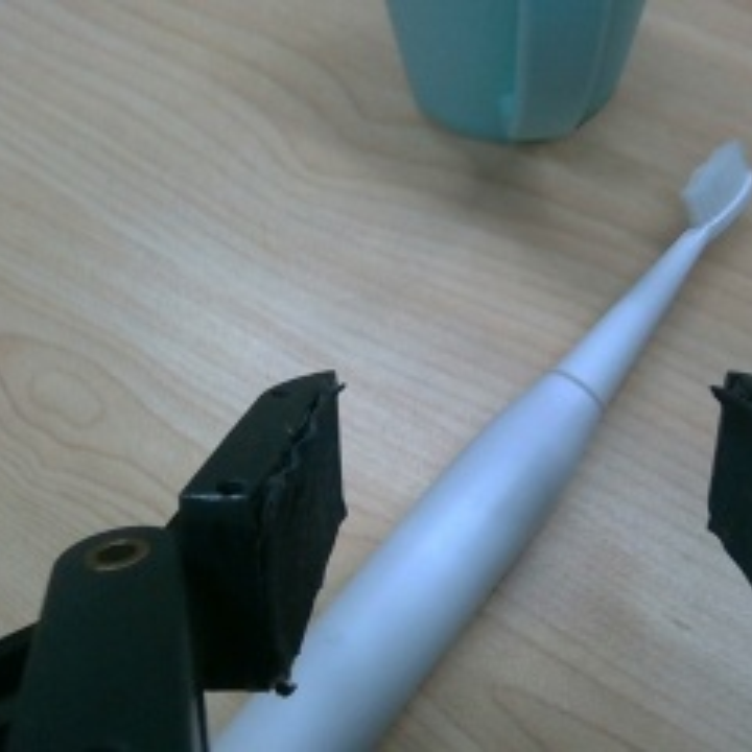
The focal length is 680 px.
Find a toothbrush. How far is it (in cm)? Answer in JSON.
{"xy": [402, 609], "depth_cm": 13.4}
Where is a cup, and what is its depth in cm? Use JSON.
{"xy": [521, 54], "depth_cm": 13.4}
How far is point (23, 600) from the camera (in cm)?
15.9
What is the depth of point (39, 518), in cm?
16.7
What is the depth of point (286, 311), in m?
0.188
